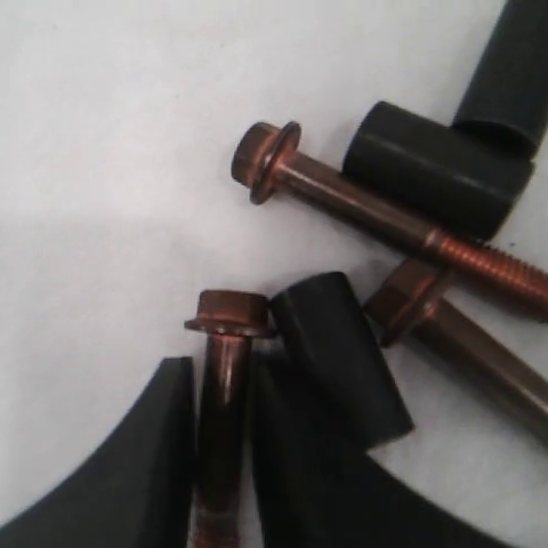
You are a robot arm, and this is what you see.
1. What is the length of the black sleeve at its widest or tallest, whichever is longer? Report lengths in mm.
The estimate for the length of the black sleeve is 31 millimeters.
2. will need to grip the black sleeve, how wide is it
Report lengths in mm.
The estimated width of the black sleeve is 14 millimeters.
3. How far is the rusty bolt from me, looking through this camera? Report lengths in mm.
The rusty bolt is at a depth of 108 millimeters.
